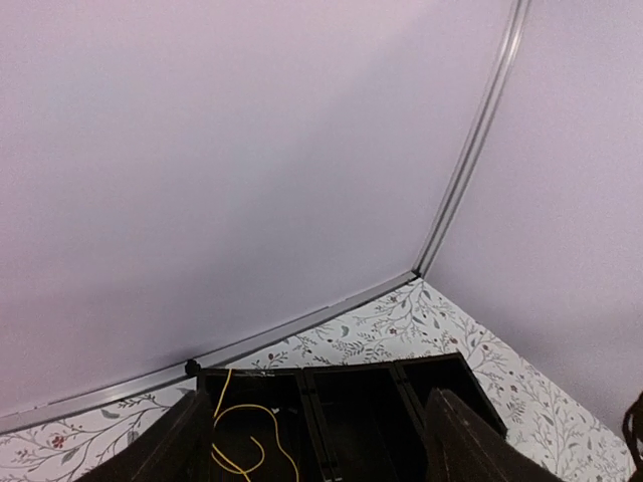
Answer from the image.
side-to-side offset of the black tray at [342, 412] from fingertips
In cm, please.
3.0 centimetres to the right
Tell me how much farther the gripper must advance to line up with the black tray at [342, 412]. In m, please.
about 0.212 metres
